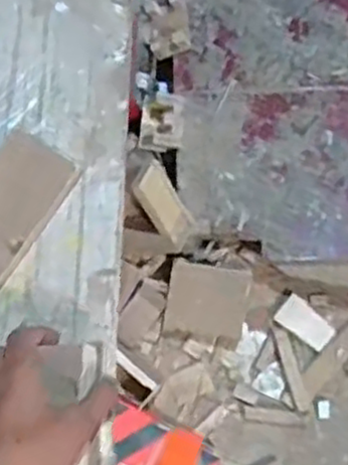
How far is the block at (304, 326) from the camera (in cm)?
125.6
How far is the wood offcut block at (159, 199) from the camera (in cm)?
116.9
